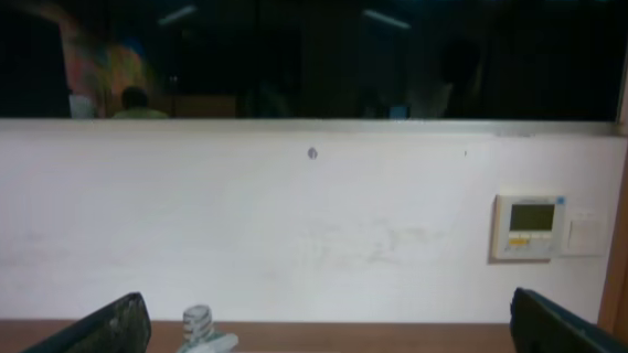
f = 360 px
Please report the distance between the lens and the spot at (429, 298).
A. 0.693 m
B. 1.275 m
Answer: A
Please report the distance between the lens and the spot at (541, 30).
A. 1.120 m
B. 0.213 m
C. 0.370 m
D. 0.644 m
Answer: D
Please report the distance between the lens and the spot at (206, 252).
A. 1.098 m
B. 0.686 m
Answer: B
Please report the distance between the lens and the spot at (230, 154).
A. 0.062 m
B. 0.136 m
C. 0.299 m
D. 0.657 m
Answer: D
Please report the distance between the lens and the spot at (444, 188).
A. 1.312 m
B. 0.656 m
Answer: B
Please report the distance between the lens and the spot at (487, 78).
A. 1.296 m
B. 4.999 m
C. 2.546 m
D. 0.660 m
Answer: D
